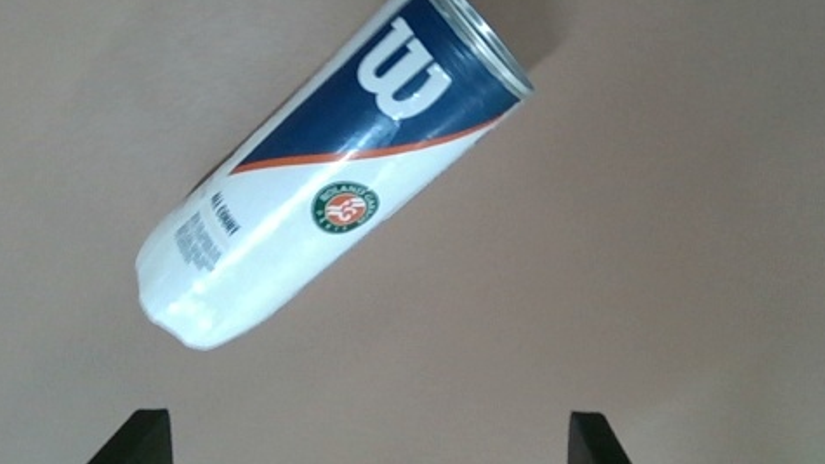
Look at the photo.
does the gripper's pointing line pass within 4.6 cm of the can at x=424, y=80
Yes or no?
No.
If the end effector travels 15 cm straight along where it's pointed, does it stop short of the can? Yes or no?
No.
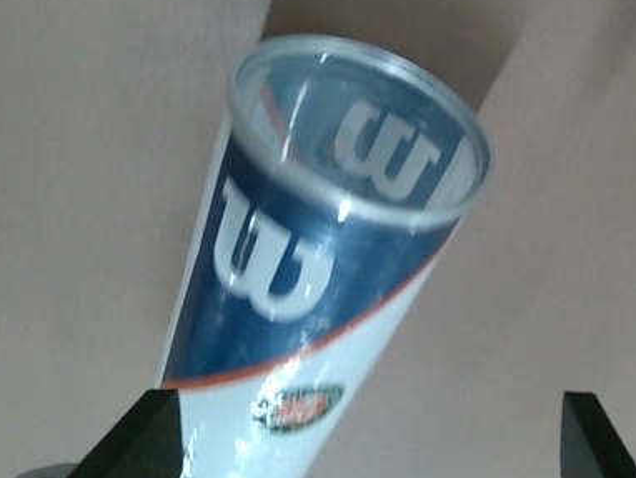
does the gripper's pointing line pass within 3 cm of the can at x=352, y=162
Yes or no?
No.
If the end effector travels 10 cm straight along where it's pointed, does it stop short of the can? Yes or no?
No.
